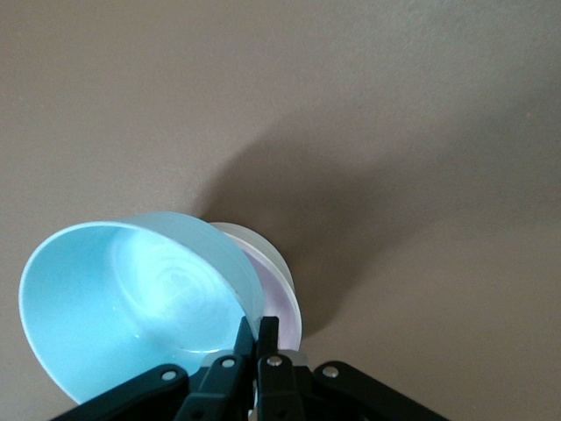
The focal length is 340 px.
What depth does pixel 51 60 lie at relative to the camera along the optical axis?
0.229 metres

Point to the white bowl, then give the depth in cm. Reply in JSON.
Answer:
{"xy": [261, 245], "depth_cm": 22.5}

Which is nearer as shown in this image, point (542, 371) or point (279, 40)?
point (279, 40)

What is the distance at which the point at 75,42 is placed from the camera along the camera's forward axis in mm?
224

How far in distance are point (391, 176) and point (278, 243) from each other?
0.289 feet

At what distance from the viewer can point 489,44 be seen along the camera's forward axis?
18.6cm

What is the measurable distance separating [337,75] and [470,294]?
16.8cm

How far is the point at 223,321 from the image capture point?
19.8 centimetres

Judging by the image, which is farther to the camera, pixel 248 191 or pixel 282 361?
pixel 248 191

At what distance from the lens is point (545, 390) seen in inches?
9.20

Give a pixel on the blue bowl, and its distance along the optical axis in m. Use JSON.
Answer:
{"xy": [131, 298], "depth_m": 0.198}

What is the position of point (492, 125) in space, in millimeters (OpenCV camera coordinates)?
(123, -50, 197)

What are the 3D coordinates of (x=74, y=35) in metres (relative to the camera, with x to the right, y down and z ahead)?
(-0.138, -0.117, 0.223)

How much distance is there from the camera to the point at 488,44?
18.6 centimetres

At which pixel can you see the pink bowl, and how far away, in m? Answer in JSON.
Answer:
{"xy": [282, 298], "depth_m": 0.211}

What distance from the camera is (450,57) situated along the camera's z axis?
0.192 meters

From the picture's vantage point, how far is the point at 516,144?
197 millimetres

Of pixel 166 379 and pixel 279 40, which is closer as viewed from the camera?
pixel 166 379

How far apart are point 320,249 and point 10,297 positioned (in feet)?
0.885

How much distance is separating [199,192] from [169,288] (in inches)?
2.81
